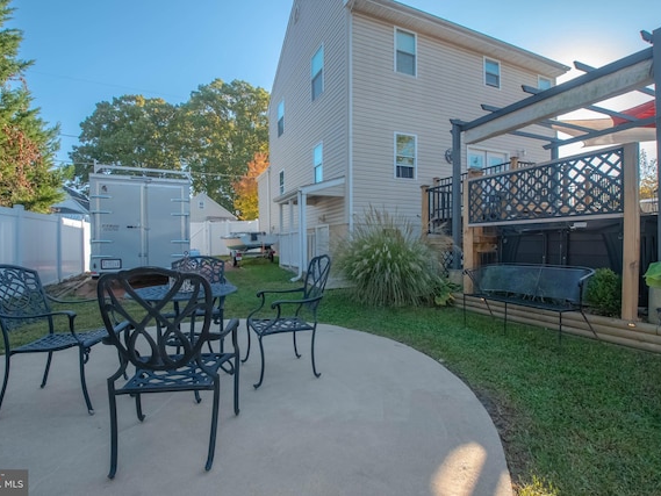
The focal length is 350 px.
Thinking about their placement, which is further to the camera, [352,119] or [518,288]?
[352,119]

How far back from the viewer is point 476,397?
8.47ft

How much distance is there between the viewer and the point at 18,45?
9.33 metres

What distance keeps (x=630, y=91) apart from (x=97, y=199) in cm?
841

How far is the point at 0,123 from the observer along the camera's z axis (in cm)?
817

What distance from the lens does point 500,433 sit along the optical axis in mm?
2133

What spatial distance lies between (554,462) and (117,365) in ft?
11.5

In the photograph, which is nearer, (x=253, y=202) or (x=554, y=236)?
(x=554, y=236)

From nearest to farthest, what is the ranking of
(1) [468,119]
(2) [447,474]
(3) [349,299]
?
(2) [447,474]
(3) [349,299]
(1) [468,119]

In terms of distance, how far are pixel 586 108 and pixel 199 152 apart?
25779 mm

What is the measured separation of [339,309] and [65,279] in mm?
7942

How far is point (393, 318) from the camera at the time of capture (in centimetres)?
494

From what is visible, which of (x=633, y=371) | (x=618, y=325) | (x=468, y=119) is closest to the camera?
(x=633, y=371)

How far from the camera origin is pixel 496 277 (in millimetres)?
4622

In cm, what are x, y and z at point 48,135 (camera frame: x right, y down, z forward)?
(-850, -339, 1018)

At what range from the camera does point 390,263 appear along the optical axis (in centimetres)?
540

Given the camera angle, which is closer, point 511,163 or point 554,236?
point 554,236

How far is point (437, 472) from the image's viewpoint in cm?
175

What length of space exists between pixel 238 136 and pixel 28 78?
16768 millimetres

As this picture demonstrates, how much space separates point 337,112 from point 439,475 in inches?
335

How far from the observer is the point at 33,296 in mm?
2751

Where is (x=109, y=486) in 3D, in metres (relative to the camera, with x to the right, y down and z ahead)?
(-1.04, 1.12, 1.61)

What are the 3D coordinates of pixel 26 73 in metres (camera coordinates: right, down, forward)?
(-8.69, -4.97, 9.64)
